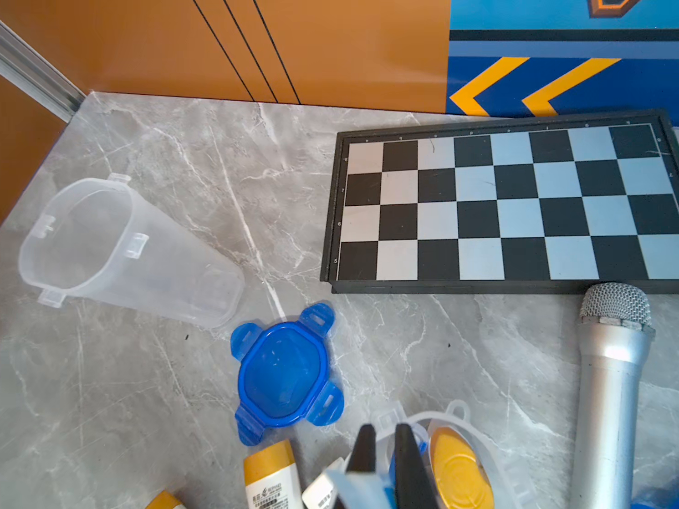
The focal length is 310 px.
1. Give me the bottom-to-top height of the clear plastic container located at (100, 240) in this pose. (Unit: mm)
about 139 millimeters
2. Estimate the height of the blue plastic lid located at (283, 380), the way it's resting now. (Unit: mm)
about 15 millimeters
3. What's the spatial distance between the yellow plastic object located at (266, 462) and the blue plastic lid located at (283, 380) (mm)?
about 60 millimeters
